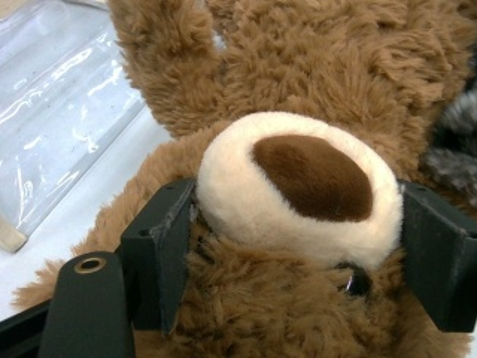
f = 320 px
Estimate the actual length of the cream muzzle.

close to 59 millimeters

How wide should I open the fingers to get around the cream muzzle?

40 millimeters wide.

